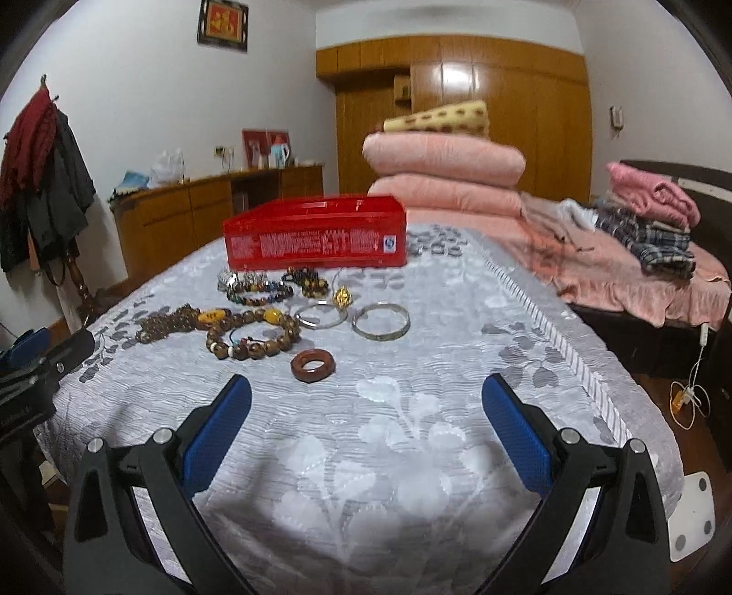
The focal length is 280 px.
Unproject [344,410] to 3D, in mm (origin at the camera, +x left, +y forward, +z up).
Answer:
(13, 149, -62)

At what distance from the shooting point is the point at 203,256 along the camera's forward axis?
0.440 m

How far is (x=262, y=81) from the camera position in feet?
7.079

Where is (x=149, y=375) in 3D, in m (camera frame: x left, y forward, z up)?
(0.172, 0.167, -0.059)

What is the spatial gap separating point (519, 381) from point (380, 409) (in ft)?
0.305

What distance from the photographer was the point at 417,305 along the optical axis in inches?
10.32

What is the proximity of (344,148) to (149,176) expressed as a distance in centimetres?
302.4

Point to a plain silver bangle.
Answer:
[381,321]

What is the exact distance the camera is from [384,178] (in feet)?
3.587

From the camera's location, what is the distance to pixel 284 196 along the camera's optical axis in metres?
2.339

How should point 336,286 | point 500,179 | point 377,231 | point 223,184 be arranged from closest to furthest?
point 336,286 → point 377,231 → point 500,179 → point 223,184

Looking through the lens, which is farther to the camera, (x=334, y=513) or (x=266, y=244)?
(x=266, y=244)

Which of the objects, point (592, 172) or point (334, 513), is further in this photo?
point (592, 172)

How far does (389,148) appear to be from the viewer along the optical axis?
989 millimetres

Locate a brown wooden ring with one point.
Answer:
[314,365]

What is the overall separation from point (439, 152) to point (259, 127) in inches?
92.14

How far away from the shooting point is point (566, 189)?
8.475ft

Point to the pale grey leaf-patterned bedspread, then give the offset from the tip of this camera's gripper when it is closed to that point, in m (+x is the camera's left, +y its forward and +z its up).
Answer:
[412,458], offset (-0.020, -0.011, -0.039)

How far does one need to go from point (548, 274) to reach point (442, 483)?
34.61 inches

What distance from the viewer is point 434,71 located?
2.487m
